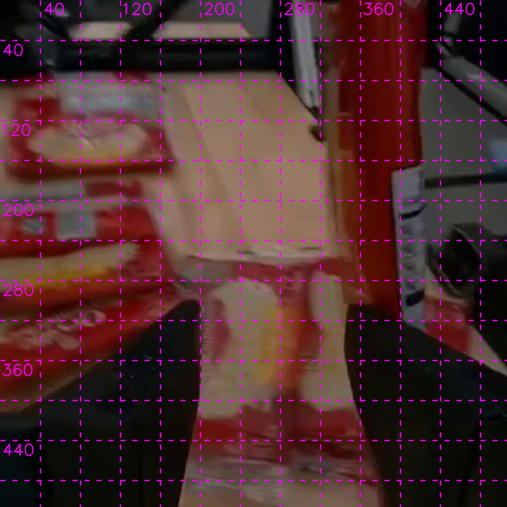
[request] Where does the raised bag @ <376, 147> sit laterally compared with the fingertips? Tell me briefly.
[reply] Approximately 1.8 centimeters right.
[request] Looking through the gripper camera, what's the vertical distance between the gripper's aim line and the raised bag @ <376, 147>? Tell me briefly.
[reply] Around 4.0 centimeters up, I think.
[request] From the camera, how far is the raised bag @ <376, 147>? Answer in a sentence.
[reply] It's roughly 9.6 centimeters from the lens.
